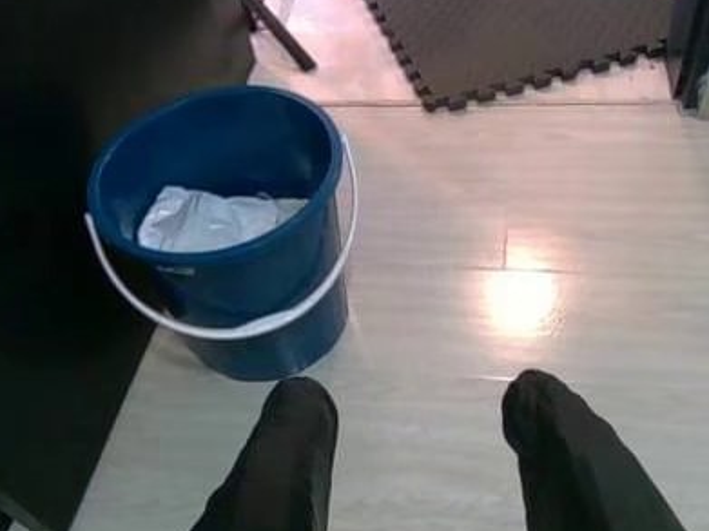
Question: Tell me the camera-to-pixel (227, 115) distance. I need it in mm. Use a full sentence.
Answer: Pixel (227, 115) has a depth from the camera of 882mm.

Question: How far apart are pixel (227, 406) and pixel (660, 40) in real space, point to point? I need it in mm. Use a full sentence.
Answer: The Euclidean distance from pixel (227, 406) to pixel (660, 40) measures 904mm.

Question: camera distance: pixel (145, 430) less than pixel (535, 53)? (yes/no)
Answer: Yes

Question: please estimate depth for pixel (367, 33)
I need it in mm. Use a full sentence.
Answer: The z-distance from the camera to pixel (367, 33) is 1353mm.

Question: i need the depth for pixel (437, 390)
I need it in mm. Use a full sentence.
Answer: Pixel (437, 390) sits 873mm from the camera.

